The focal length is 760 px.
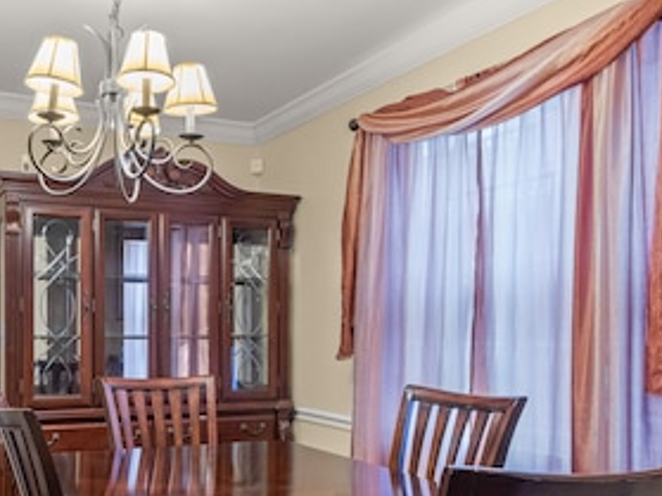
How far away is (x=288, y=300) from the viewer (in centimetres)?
405

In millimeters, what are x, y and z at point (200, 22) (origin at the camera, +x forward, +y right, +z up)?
(3015, -513, 858)

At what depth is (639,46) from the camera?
2434 millimetres

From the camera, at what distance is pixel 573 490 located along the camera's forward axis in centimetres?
96

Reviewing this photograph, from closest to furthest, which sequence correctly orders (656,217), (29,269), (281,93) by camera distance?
(656,217), (29,269), (281,93)

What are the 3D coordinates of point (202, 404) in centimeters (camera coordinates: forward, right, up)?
(317, -54, -67)

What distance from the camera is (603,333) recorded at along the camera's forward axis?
2.40m

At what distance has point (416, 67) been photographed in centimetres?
337

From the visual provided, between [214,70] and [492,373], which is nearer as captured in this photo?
[492,373]

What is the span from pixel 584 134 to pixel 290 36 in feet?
4.12

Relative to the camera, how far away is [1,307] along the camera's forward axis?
331cm

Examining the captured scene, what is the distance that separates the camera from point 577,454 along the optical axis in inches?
95.4

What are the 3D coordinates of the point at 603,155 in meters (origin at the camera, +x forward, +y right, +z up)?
(2.47, 0.77, 0.25)

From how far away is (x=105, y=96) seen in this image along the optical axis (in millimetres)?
2227

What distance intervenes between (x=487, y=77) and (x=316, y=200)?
1.29 m

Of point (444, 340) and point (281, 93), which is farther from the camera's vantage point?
point (281, 93)

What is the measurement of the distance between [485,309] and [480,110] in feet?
2.28

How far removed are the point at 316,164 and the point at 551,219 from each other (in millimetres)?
1550

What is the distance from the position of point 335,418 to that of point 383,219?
1.01m

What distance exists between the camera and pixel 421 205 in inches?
126

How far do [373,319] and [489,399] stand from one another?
3.75 feet

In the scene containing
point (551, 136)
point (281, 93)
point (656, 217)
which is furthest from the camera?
point (281, 93)

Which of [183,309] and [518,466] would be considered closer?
[518,466]
